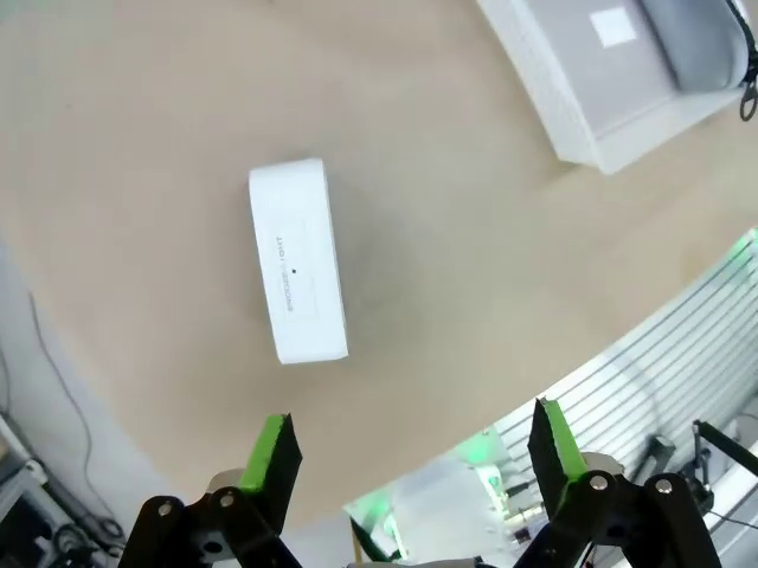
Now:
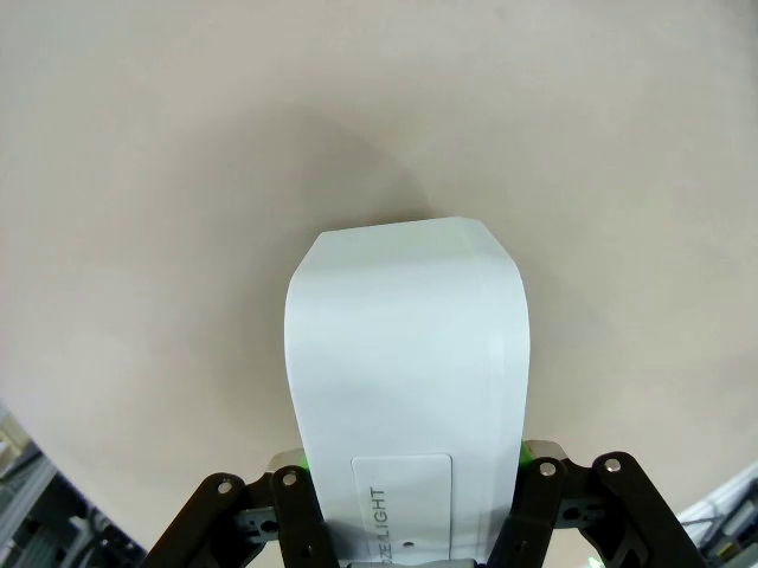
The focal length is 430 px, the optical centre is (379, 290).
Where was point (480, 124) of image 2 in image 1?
[325, 135]
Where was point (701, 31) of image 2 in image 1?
[453, 72]
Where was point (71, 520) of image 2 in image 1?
[37, 541]
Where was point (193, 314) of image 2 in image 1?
[186, 232]
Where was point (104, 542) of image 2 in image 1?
[69, 562]
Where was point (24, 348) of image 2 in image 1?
[72, 266]
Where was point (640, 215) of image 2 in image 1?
[416, 174]
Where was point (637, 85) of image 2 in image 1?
[408, 108]
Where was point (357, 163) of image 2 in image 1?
[269, 155]
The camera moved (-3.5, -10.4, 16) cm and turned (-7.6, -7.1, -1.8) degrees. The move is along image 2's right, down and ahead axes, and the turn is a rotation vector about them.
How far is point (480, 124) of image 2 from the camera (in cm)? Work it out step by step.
Match in image 1: (325, 135)
Lens distortion: too large to triangulate
Estimated depth ≈ 14.2 cm
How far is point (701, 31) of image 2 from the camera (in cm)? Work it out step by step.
Match in image 1: (453, 72)
Lens distortion: too large to triangulate
Estimated depth ≈ 12.1 cm
